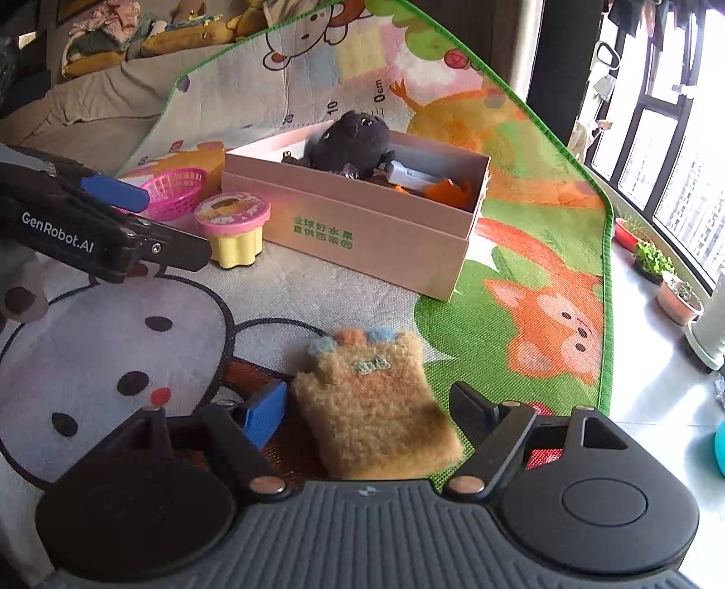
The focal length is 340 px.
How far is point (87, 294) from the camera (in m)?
0.192
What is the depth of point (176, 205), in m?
0.261
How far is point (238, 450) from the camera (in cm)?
6.7
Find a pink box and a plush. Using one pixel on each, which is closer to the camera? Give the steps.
Pink box: pixel (403, 240), depth ≈ 21.7 cm
Plush: pixel (376, 420), depth ≈ 13.4 cm
Compare the depths: 13.4 < 21.7
Answer: plush
